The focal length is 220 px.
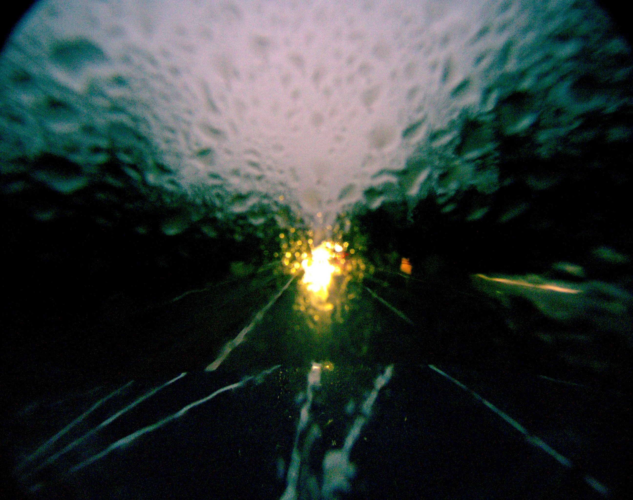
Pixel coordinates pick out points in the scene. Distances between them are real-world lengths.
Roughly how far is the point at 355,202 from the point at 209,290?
2624 inches

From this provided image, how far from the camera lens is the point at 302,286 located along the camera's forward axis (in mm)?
10464

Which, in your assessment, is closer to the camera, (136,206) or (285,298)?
(285,298)

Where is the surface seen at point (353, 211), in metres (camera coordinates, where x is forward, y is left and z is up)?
(75.32, -12.17, 13.74)

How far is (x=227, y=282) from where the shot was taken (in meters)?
14.0

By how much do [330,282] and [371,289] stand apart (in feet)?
8.88

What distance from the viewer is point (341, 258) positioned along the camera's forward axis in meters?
35.6

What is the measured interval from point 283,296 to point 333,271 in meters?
9.24

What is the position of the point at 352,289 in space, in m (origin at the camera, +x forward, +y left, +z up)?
(9.19, -1.43, -1.52)

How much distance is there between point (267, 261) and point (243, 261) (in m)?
9.23

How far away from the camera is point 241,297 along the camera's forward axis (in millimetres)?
8762

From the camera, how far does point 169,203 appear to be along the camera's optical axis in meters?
12.8

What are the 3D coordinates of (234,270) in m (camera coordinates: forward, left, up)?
(22.84, 8.53, -1.81)

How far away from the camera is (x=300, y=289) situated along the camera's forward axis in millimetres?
9742

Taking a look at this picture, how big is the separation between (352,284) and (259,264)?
79.2 ft

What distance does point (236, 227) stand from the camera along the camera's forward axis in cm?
2893

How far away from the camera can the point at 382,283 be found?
1094 centimetres

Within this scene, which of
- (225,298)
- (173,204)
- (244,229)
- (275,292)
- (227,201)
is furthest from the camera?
(227,201)

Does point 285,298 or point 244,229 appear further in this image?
point 244,229

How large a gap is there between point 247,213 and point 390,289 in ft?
74.4

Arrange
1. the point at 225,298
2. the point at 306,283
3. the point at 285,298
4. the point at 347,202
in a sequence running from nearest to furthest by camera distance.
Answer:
the point at 285,298, the point at 225,298, the point at 306,283, the point at 347,202

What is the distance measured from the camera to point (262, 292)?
976cm

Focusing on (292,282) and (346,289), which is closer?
(346,289)
